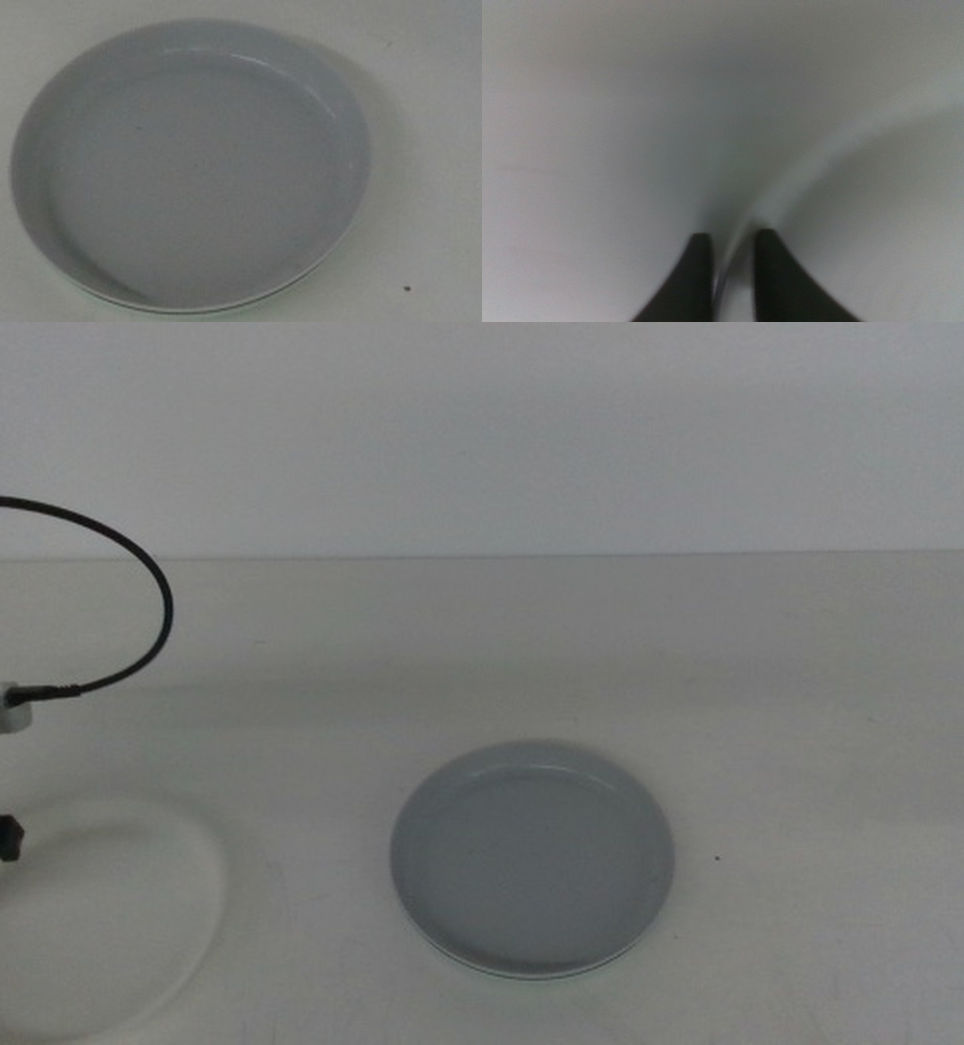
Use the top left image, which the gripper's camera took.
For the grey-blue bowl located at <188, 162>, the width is 7.2 inches.
